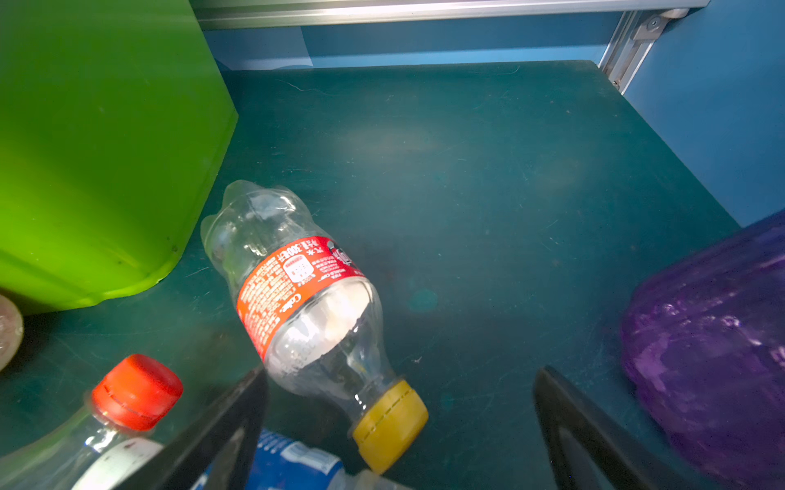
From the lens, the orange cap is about 4.8 inches away.
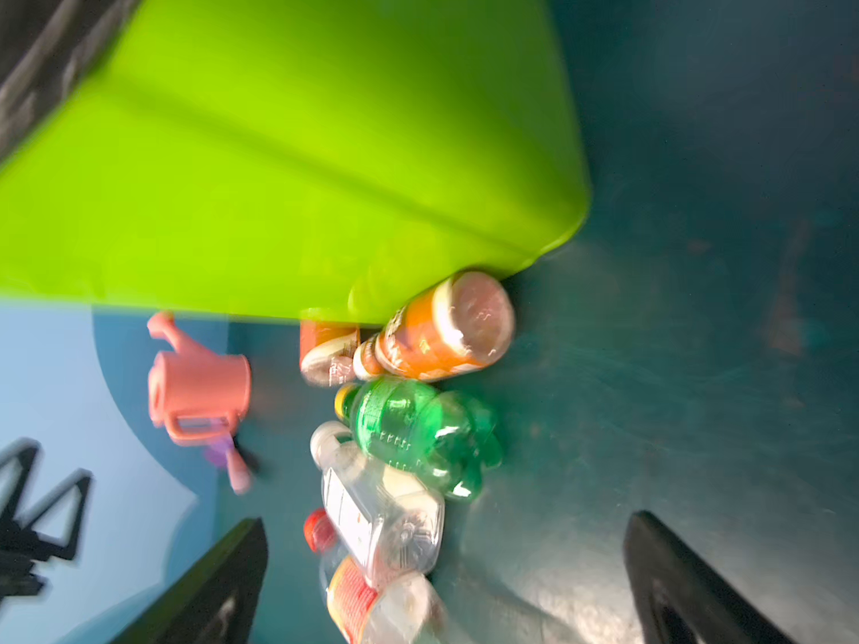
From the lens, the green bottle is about 9.5 inches away.
